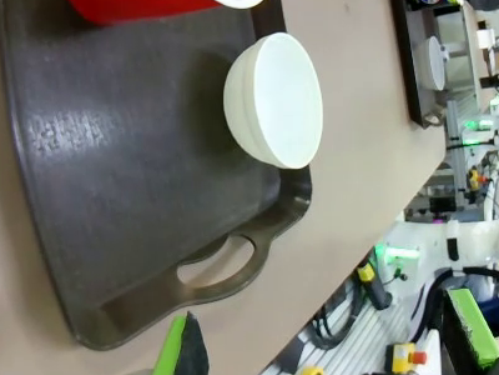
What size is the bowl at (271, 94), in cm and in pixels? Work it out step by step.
Physical size ≈ 10.2 cm
Edge pixels: (273, 34), (273, 164)
Apparent size = 164 − 34 = 130 px
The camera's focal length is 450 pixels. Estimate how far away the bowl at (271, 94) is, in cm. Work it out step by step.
Distance from the camera = focal length × physical size / apparent size = 450 × 10.2 / 130 = 35.3 cm
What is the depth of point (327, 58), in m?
0.572
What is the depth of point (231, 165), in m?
0.380
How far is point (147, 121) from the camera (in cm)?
30.0
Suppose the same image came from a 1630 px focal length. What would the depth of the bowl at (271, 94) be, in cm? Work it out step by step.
Distance from the camera = focal length × physical size / apparent size = 1630 × 10.2 / 130 = 127.9 cm
